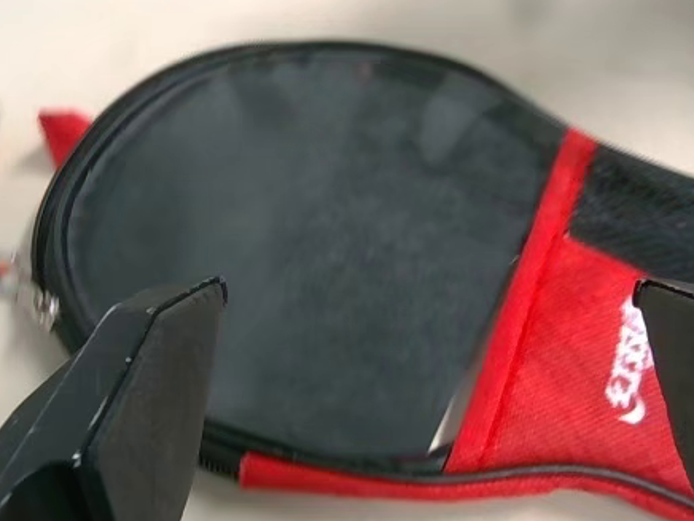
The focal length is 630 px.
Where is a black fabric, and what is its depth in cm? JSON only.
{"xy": [357, 185], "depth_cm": 21.4}
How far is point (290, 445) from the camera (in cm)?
16.3
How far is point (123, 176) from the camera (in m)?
0.20
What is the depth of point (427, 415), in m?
0.17
